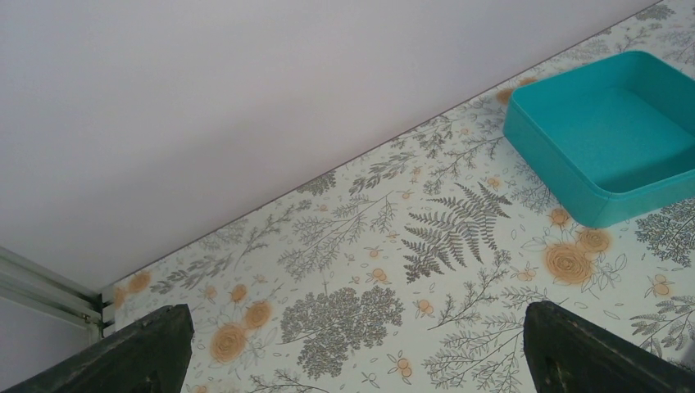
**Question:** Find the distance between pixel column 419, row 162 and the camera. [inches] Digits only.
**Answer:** 18.7

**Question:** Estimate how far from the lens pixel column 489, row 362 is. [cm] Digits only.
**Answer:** 32.0

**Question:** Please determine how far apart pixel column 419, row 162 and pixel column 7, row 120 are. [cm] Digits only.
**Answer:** 42.2

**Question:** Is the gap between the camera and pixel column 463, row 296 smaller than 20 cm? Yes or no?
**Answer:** no

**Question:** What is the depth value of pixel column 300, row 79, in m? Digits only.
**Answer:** 0.394

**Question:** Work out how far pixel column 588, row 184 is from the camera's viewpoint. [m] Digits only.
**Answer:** 0.347

